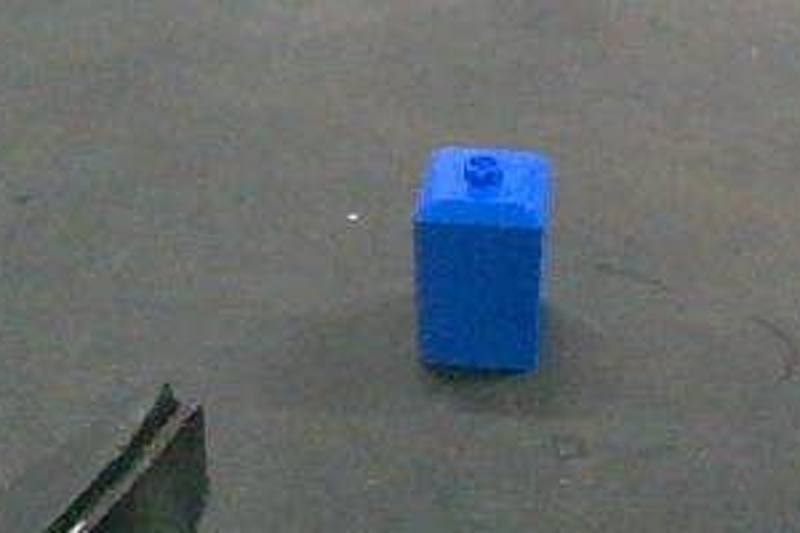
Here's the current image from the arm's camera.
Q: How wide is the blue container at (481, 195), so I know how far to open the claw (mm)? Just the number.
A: 43
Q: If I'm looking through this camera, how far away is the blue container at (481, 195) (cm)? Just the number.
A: 37.1
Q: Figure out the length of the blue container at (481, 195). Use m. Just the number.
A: 0.080
